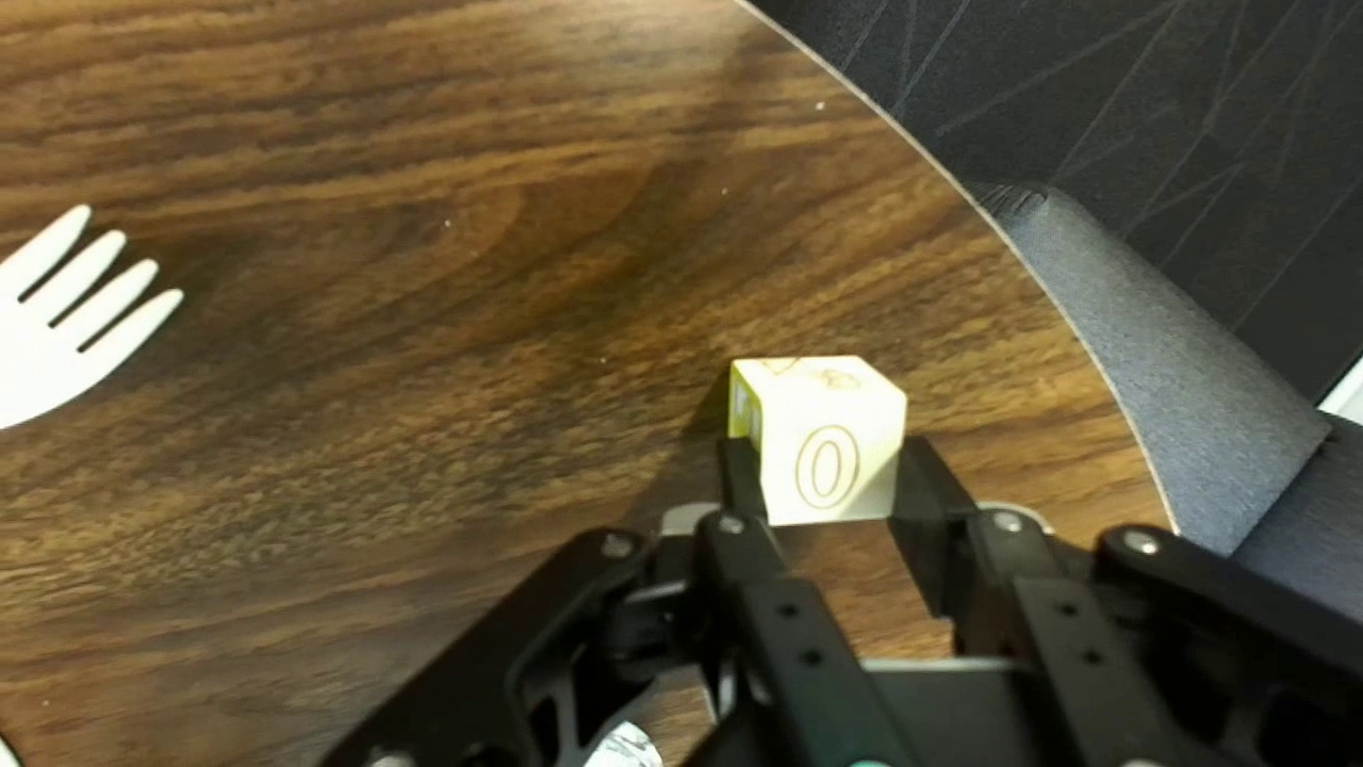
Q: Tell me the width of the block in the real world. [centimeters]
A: 3.1 centimeters
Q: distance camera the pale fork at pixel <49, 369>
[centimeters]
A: 15.1 centimeters
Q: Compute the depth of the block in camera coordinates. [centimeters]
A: 15.5 centimeters
